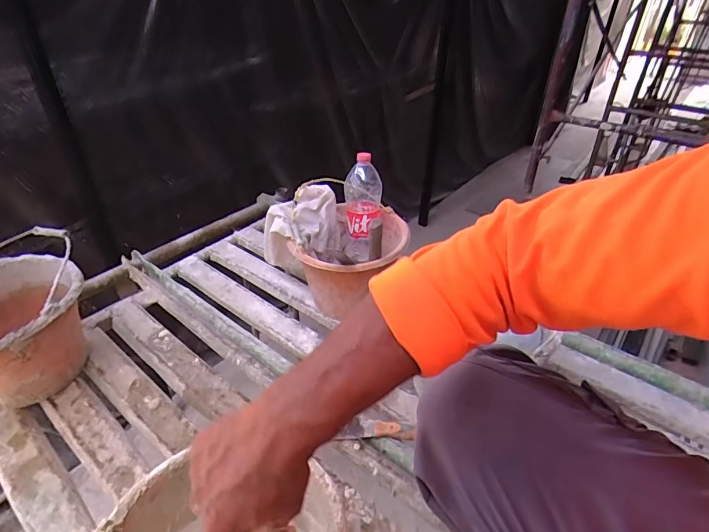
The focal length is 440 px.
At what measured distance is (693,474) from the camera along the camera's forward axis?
374 mm

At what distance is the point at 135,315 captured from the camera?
1.056 m

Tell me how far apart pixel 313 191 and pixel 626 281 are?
2.797 feet

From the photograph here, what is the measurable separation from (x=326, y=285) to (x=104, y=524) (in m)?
0.588

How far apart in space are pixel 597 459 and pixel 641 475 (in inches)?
1.50

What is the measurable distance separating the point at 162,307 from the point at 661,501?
1.073 metres

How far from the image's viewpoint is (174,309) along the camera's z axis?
1104 millimetres

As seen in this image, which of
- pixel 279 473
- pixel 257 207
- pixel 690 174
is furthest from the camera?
pixel 257 207

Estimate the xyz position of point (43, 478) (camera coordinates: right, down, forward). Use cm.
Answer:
(-51.6, 35.2, 72.7)

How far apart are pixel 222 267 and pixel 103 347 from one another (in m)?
0.376

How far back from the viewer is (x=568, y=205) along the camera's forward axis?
0.970ft

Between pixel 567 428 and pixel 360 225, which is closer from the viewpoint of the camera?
pixel 567 428

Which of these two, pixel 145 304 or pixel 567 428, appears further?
pixel 145 304

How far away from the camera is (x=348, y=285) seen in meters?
0.929

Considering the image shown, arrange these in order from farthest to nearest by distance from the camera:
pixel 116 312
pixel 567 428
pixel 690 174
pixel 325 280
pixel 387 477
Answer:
pixel 116 312 > pixel 325 280 > pixel 387 477 > pixel 567 428 > pixel 690 174

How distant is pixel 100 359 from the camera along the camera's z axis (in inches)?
37.44

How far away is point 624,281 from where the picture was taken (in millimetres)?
258

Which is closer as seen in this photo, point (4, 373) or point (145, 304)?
point (4, 373)

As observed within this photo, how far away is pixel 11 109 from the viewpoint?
2.105m

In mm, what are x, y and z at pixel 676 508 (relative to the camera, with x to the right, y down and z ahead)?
(252, 190, 343)

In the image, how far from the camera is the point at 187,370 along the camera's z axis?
92.3 centimetres

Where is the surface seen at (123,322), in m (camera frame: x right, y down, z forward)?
(-0.549, 0.133, 1.040)

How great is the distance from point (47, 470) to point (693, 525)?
890mm
